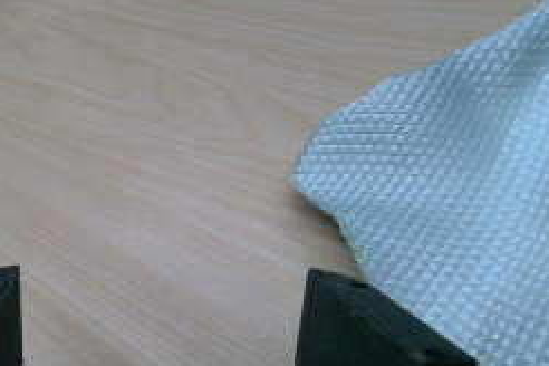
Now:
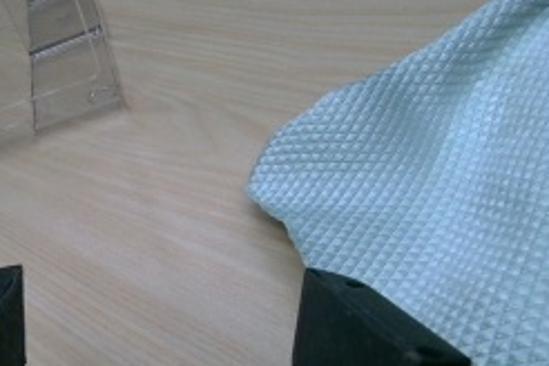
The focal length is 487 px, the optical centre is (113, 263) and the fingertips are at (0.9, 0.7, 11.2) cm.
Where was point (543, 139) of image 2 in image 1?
out of view
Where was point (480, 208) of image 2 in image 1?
out of view
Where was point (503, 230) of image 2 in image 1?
out of view
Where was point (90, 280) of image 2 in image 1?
[119, 268]
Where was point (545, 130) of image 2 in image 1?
out of view
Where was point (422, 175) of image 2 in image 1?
[483, 172]
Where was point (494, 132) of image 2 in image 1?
out of view
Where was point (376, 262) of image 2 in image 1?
[433, 263]
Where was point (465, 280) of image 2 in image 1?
[540, 288]
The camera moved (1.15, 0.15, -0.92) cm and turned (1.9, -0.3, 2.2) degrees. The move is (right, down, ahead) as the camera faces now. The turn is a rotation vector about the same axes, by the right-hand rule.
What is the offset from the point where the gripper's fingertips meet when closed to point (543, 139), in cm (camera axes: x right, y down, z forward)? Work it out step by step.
In image 1: out of view, so can't triangulate
Depth by eye ≈ 13.2 cm
Right of the camera ≈ 11.8 cm
Down from the camera ≈ -3.4 cm
Offset = (right, down, depth) - fingertips = (11.8, -3.4, 13.2) - (0.9, 0.7, 11.2) = (10.9, -4.1, 2.0) cm
Would closing now pinch that exact spot? no
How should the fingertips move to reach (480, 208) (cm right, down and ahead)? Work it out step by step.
In image 1: out of view, so can't triangulate
Depth by eye ≈ 13.3 cm
Right of the camera ≈ 10.2 cm
Down from the camera ≈ -1.5 cm
Offset = (right, down, depth) - fingertips = (10.2, -1.5, 13.3) - (0.9, 0.7, 11.2) = (9.3, -2.2, 2.1) cm
Would closing now pinch that exact spot? no
